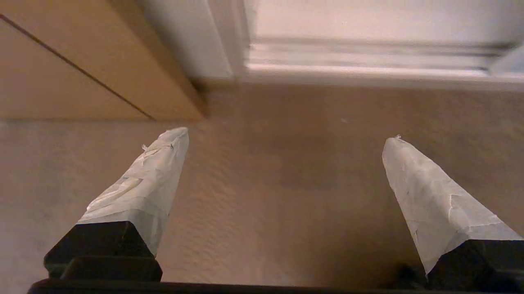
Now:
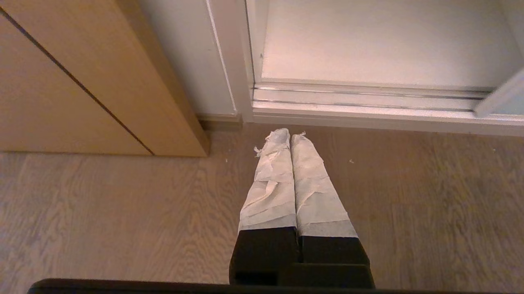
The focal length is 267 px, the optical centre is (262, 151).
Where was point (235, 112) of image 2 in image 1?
[229, 74]
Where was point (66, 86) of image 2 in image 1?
[63, 68]
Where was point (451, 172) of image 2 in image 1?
[437, 128]
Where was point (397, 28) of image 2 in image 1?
out of view
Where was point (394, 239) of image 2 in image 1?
[378, 191]
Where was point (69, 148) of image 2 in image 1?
[71, 116]
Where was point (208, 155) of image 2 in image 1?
[205, 117]
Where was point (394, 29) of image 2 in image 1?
out of view
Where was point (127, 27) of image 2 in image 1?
[120, 19]
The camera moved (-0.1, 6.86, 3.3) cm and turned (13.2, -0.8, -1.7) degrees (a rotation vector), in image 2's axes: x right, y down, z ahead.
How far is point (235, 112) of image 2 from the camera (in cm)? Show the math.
Match in image 1: (229, 74)
Lens distortion: small
With the camera's turn undone = (229, 74) rotated by (-13.2, 0.8, 1.7) degrees = (235, 137)
Disparity in y = 137 - 112 = 25 px
Pixels from centre = 137 - 151 = -14 px
Depth = (focal length * move down - pixels from centre * move ahead) / disparity = (267 * 6.86 - (-14) * 3.3) / 25 = (1831.62 - (-46.2)) / 25 = 1877.82 / 25 = 75.1 cm
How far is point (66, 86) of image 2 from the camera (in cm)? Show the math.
Match in image 1: (63, 68)
Lens distortion: small
With the camera's turn undone = (63, 68) rotated by (-13.2, 0.8, 1.7) degrees = (79, 127)
Disparity in y = 127 - 86 = 41 px
Pixels from centre = 127 - 151 = -24 px
Depth = (focal length * move down - pixels from centre * move ahead) / disparity = (267 * 6.86 - (-24) * 3.3) / 41 = (1831.62 - (-79.2)) / 41 = 1910.82 / 41 = 46.6 cm
